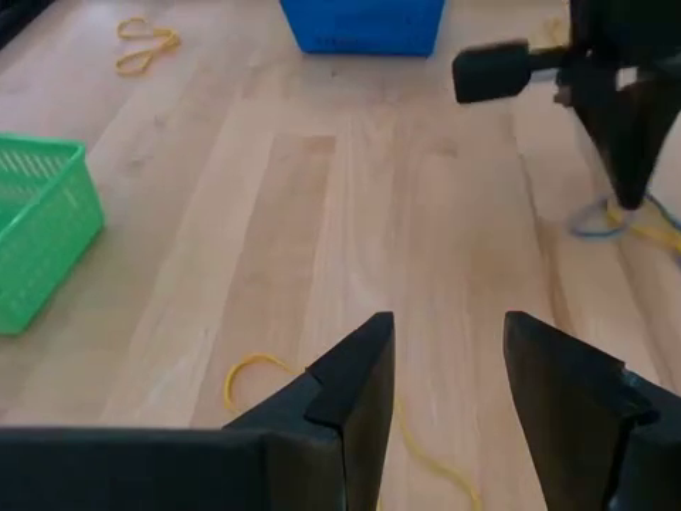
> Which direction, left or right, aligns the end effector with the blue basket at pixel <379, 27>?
left
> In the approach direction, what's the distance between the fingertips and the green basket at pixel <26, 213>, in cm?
13.0 cm
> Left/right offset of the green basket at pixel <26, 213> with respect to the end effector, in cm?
20.6 cm to the left
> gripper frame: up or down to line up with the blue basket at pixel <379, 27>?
up
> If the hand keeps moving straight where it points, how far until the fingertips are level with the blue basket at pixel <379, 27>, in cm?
35.6 cm
